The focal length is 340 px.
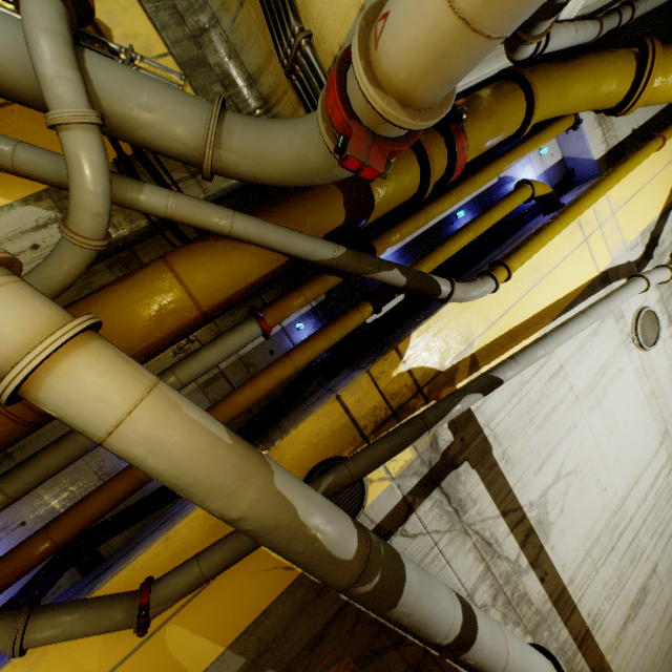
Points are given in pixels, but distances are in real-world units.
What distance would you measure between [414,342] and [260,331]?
189 cm

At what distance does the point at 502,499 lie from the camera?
4781 millimetres

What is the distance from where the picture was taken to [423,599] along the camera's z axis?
9.04 feet

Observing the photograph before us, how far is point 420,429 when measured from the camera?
3.64 metres

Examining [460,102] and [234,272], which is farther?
[460,102]

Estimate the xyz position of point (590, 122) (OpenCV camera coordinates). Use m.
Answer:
(4.26, -3.58, 5.62)

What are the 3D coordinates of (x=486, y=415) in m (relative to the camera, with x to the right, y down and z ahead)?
(2.09, 1.10, 4.67)

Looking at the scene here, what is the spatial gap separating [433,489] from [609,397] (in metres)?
3.91

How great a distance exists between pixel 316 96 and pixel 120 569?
14.4 feet

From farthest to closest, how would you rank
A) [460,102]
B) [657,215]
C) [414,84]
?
[657,215], [460,102], [414,84]

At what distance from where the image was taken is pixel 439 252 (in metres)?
4.40

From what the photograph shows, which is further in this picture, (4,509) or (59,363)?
(4,509)

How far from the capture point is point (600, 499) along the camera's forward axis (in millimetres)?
5691

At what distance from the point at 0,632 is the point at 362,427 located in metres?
3.23

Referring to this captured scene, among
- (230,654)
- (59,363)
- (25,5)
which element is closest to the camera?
(59,363)

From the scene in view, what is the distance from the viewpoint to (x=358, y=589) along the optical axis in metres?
2.52

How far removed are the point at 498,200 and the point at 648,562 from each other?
723 centimetres

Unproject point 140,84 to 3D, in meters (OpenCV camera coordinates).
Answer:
(-1.38, -1.78, 2.37)

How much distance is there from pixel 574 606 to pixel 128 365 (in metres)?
7.41

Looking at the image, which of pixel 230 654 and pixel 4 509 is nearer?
pixel 4 509

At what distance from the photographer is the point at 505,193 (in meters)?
5.46

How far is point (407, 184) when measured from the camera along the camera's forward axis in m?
3.94

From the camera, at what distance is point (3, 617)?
2.40m
